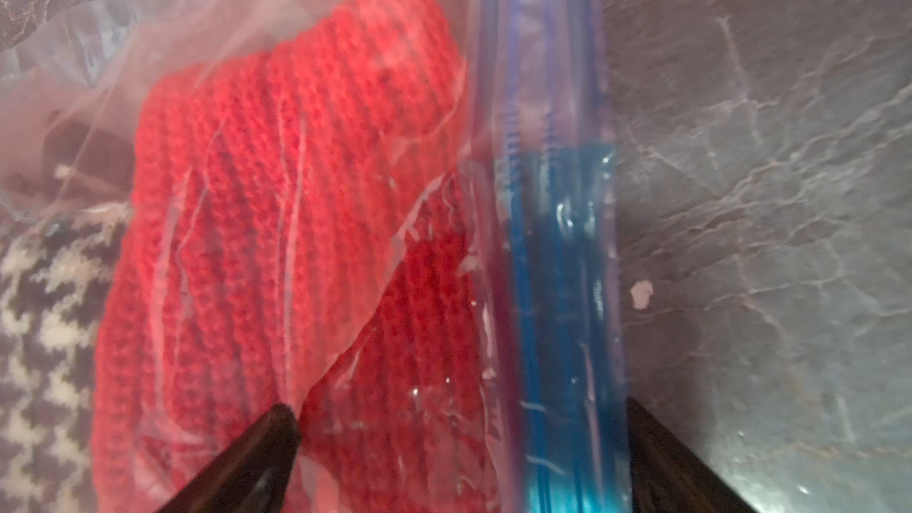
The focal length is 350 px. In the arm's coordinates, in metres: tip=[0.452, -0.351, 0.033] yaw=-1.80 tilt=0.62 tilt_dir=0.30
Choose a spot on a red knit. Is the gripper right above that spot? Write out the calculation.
Red knit: pixel (295, 144)
Where the gripper would land: (474, 389)
Error right in the picture: about -0.037 m
Error up in the picture: about 0.068 m
Picture right, in the arm's axes = (cos(yaw), sin(yaw)) = (cos(-1.80), sin(-1.80)) = (-0.227, -0.974)
Picture up, in the arm's axes = (-sin(yaw), cos(yaw)) = (0.974, -0.227)
Move = error right * picture right + error up * picture up = -0.037 * (-0.227, -0.974) + 0.068 * (0.974, -0.227) = (0.075, 0.021) m
Target = tip + move = (0.452, -0.351) + (0.075, 0.021) = (0.527, -0.330) m
Length of the move = sqrt(0.075^2 + 0.021^2) = 0.078 m
Lined up (within 0.02 m)? 0.078 >= 0.02, so no
